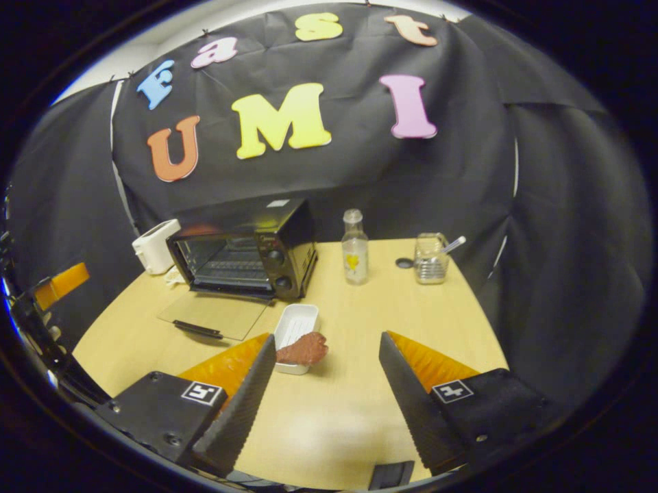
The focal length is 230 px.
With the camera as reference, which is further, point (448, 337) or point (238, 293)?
point (238, 293)

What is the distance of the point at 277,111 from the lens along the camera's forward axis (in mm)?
625

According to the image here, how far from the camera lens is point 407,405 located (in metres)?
0.076

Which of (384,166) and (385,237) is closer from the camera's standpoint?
(384,166)

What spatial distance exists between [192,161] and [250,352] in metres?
0.929

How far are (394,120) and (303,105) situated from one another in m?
0.313

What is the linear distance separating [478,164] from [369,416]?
89.4 centimetres

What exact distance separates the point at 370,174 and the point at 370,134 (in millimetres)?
159

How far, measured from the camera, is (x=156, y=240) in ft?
2.143

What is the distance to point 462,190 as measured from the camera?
682mm

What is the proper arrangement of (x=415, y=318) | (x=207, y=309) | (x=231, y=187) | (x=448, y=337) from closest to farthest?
(x=448, y=337) < (x=415, y=318) < (x=207, y=309) < (x=231, y=187)

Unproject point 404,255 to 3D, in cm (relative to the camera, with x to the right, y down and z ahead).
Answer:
(22.7, 3.0, 62.8)

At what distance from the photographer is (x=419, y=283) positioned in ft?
1.630

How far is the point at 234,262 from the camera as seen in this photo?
0.584 metres

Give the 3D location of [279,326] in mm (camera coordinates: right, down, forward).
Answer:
(-87, 160, 354)

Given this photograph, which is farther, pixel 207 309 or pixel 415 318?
pixel 207 309

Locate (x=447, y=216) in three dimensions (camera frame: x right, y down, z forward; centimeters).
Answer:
(44.8, -13.0, 73.8)

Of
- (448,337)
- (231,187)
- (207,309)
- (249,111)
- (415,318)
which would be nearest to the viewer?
(448,337)

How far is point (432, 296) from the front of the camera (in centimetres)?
44.8

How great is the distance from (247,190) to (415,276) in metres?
0.674

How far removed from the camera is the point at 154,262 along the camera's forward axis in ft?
2.132

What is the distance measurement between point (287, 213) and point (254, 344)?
0.389m

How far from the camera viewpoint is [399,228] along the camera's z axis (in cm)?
78.2
